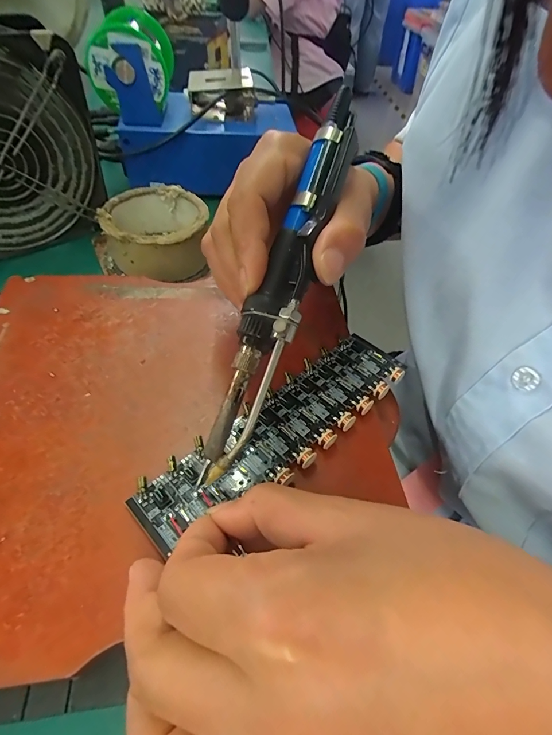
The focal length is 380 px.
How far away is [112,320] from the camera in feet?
0.80

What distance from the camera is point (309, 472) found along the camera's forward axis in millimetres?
189

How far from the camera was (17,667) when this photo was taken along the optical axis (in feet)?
0.44

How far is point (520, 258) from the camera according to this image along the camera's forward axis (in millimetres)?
191

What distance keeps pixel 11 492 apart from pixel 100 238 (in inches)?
10.11

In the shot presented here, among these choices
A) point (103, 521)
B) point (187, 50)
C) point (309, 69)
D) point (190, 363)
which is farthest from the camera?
point (309, 69)

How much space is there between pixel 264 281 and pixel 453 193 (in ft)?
0.40

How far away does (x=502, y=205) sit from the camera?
0.639ft

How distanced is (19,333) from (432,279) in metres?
0.25

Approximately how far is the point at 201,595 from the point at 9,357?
190 millimetres

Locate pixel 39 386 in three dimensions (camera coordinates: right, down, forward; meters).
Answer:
(-0.129, 0.010, 0.208)

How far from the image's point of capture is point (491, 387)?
193mm

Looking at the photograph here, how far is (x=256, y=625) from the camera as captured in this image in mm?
87

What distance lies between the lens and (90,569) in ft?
0.50

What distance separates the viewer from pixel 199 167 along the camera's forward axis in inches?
16.13

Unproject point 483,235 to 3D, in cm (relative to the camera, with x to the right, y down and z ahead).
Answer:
(11.0, -7.0, 20.2)

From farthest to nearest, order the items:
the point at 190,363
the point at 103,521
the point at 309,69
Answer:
the point at 309,69 > the point at 190,363 > the point at 103,521

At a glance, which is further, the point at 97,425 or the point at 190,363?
the point at 190,363

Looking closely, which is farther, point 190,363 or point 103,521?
point 190,363

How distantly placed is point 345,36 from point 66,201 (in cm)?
135.4

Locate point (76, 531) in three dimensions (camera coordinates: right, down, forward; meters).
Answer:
(-0.085, 0.070, 0.162)

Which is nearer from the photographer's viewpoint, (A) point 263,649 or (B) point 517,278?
(A) point 263,649

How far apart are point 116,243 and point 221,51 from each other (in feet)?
1.60
